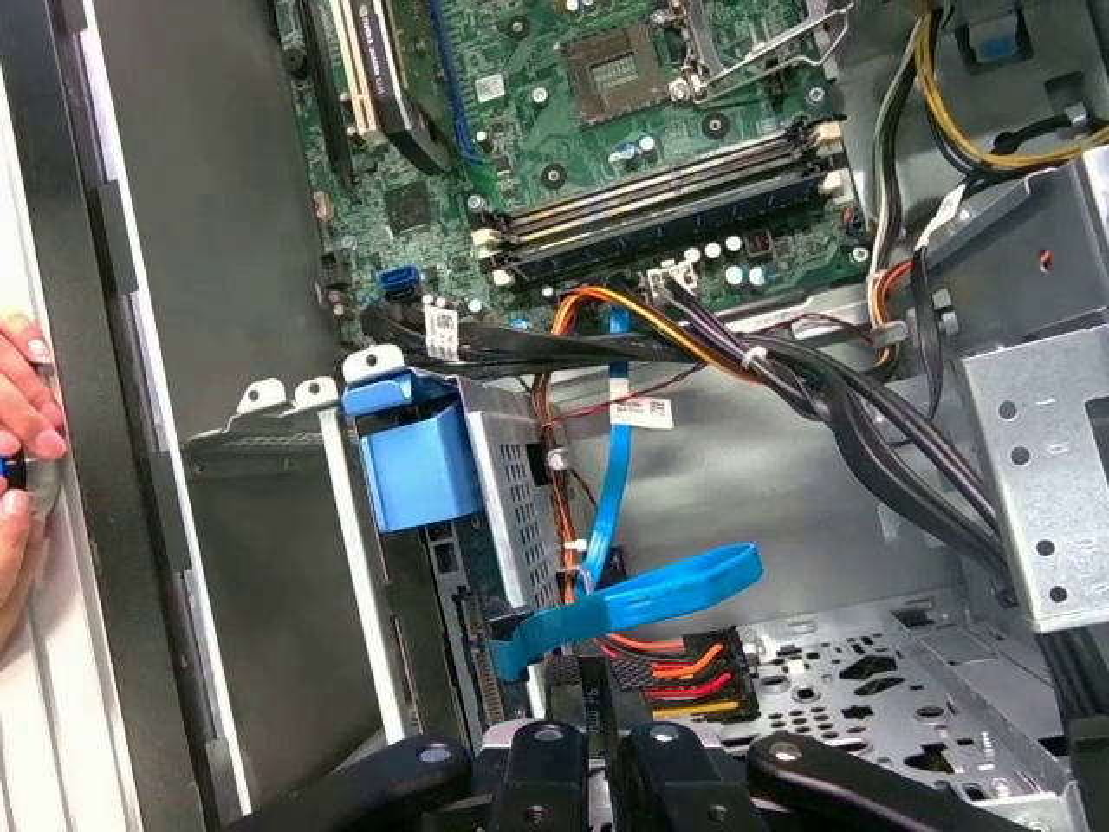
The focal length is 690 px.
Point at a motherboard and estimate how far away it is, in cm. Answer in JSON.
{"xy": [510, 151], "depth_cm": 32.3}
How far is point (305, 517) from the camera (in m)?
0.275
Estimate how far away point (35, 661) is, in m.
0.392
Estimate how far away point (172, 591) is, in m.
0.178
